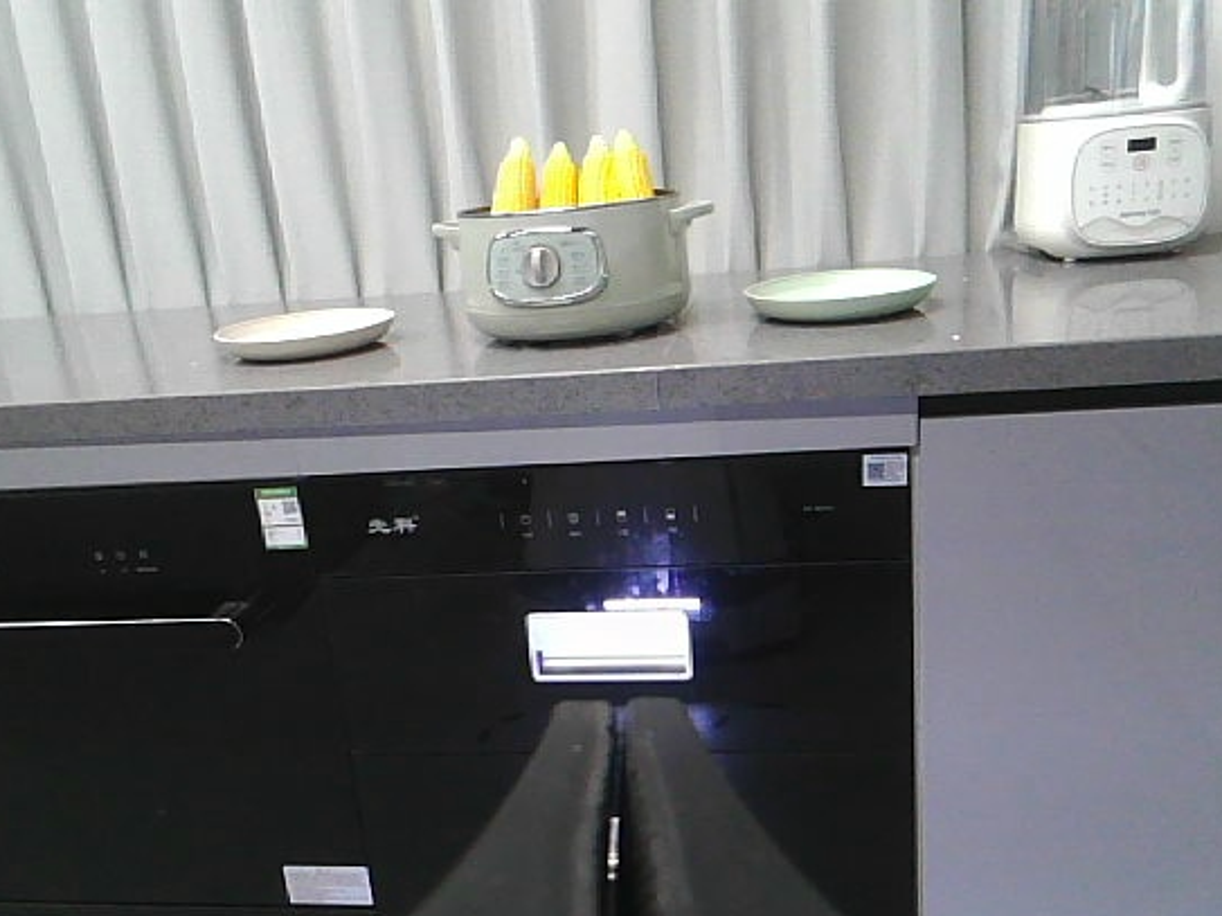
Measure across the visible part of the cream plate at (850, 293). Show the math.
Real size: about 17.6 cm
Edge pixels: (753, 303), (932, 286)
Apparent size = sqrt((932 - 753)^2 + (303 - 286)^2) = 180 px
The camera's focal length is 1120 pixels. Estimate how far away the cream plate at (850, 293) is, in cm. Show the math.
Depth = focal length * real size / apparent size = 1120 * 17.6 / 180 = 109.5 cm
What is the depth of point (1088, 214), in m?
1.300
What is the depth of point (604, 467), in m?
1.050
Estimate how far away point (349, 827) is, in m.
1.228
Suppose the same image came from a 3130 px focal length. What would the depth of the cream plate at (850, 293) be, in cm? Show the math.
Depth = focal length * real size / apparent size = 3130 * 17.6 / 180 = 306.0 cm
